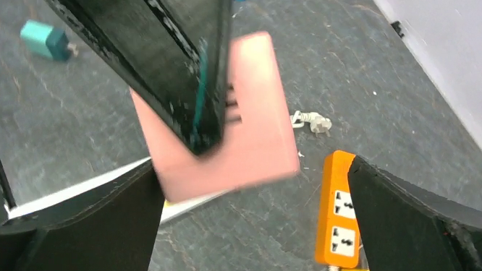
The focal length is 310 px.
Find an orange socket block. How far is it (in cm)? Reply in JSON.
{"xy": [338, 235], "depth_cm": 41.3}
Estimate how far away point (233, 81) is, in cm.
12.0
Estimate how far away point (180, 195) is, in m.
0.130
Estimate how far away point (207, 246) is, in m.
0.391
